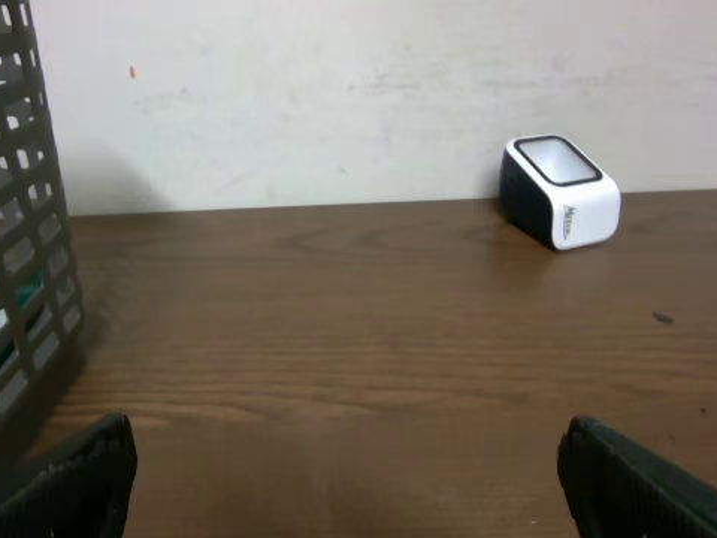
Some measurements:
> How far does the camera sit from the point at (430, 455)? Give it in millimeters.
The point at (430, 455) sits about 291 millimeters away.
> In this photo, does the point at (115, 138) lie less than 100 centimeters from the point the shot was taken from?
yes
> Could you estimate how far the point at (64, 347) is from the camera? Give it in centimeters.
32.4 centimeters or so.
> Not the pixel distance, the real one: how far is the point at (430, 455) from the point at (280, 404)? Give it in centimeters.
It comes to 10.4 centimeters.
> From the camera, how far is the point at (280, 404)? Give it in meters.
The depth is 0.325 meters.
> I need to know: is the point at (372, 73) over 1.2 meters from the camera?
no
